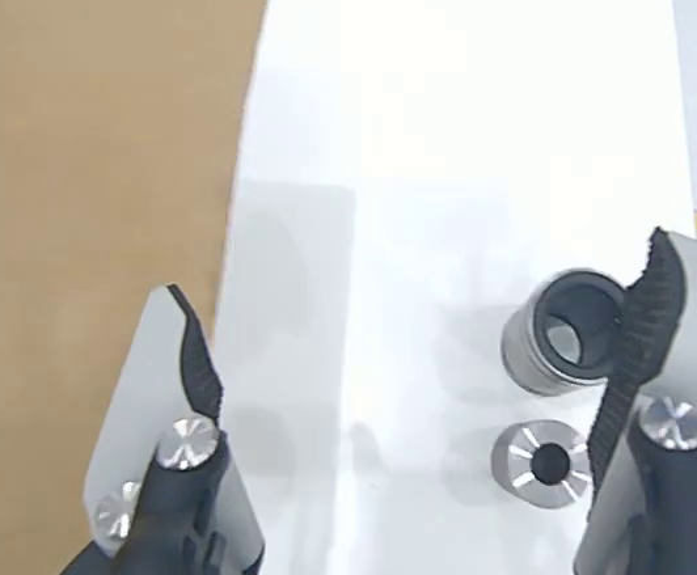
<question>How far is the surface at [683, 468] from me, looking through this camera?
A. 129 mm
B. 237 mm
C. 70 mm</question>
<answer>C. 70 mm</answer>
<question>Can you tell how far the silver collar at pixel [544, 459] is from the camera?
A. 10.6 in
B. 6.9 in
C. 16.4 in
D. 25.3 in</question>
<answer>A. 10.6 in</answer>
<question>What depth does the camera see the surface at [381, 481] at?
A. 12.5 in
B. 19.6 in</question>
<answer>A. 12.5 in</answer>
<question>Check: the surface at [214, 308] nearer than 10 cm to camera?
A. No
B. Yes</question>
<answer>A. No</answer>
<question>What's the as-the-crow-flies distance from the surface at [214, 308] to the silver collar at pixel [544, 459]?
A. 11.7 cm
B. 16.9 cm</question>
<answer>B. 16.9 cm</answer>
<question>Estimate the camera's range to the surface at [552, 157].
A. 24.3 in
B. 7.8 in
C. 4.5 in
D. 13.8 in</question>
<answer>D. 13.8 in</answer>
